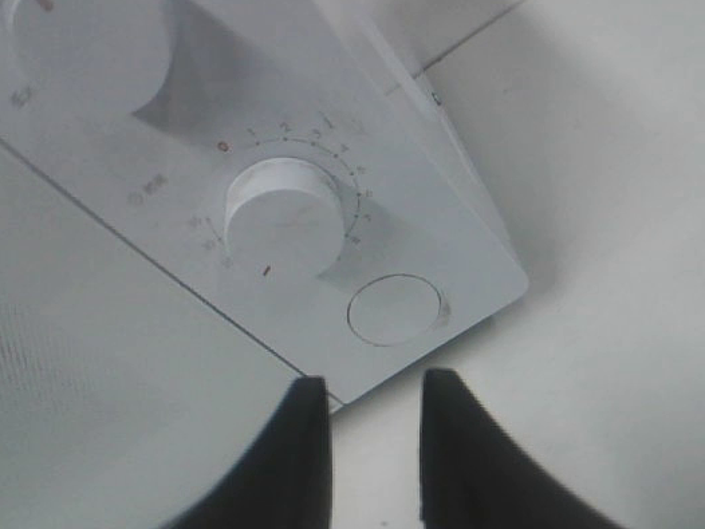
Let me know the depth of the round button at (x=397, y=310).
(A) 0.514 metres
(B) 0.247 metres
(C) 0.119 metres
Answer: (B) 0.247 metres
Is pixel (x=137, y=135) less than 0.1 metres from the camera?
(A) Yes
(B) No
Answer: (B) No
Can you tell how far pixel (x=170, y=85) is from the camera?
(A) 0.094 metres
(B) 0.725 metres
(C) 0.186 metres
(D) 0.367 metres
Answer: (C) 0.186 metres
how far behind pixel (x=353, y=218), depth-wise, is pixel (x=702, y=180)?
(A) 0.010 metres
(B) 0.017 metres
(C) 0.043 metres
(D) 0.027 metres
Answer: (C) 0.043 metres
Compare pixel (x=552, y=170) with pixel (x=201, y=142): which one is closer to the camera?
(A) pixel (x=552, y=170)
(B) pixel (x=201, y=142)
Answer: (B) pixel (x=201, y=142)
distance from camera to pixel (x=231, y=323)?
(A) 0.243 metres
(B) 0.410 metres
Answer: (A) 0.243 metres
